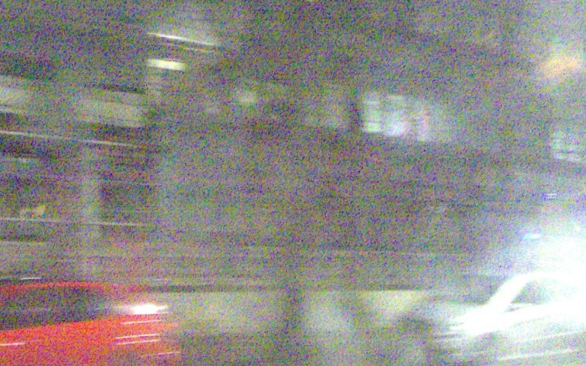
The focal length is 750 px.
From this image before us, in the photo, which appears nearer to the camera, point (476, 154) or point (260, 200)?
point (260, 200)

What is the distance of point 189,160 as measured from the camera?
25179 mm

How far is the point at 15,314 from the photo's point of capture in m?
7.59

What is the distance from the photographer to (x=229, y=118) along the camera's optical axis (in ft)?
80.6

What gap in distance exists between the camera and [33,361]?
25.0 ft

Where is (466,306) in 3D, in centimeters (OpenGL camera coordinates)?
(278, -193, -1246)

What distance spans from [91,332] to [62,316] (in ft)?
1.28

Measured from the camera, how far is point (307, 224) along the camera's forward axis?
1071 centimetres

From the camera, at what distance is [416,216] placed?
32.1 metres

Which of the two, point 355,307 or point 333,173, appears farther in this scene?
point 333,173

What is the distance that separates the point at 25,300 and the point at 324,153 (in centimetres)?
2177

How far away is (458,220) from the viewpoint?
32.7m

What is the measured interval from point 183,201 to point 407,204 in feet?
38.2

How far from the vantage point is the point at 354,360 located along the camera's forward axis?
442 inches

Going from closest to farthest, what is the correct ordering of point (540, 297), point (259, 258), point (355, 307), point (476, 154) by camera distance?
point (540, 297) → point (355, 307) → point (259, 258) → point (476, 154)

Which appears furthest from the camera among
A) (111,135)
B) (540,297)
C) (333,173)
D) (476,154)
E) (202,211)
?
(476,154)

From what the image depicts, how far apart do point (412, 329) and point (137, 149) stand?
45.4 feet

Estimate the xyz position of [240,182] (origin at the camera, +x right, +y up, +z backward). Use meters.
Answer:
(-1.73, 0.03, -24.37)

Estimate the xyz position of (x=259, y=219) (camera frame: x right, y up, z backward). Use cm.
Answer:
(-121, -126, -2695)

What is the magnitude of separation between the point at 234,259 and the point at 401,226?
8397 mm

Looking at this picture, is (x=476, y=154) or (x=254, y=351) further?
(x=476, y=154)

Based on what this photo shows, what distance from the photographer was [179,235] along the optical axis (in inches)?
979

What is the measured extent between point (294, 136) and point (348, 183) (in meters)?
19.0
